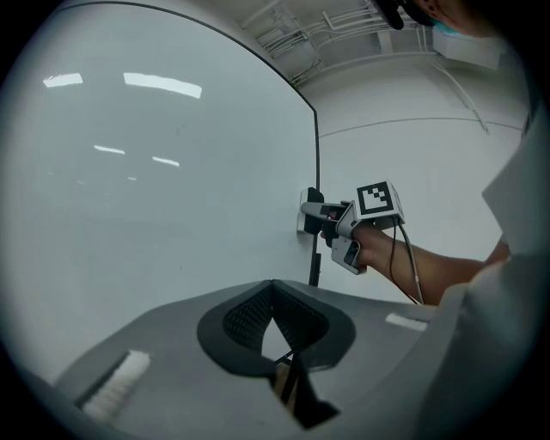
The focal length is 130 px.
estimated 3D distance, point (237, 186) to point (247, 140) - 9 centimeters.
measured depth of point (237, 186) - 20 centimeters.
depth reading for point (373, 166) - 77 centimeters.
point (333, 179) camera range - 94 centimeters.
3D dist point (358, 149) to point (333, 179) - 32 centimeters.
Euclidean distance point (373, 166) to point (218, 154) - 103 centimeters.
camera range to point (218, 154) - 18 centimeters.
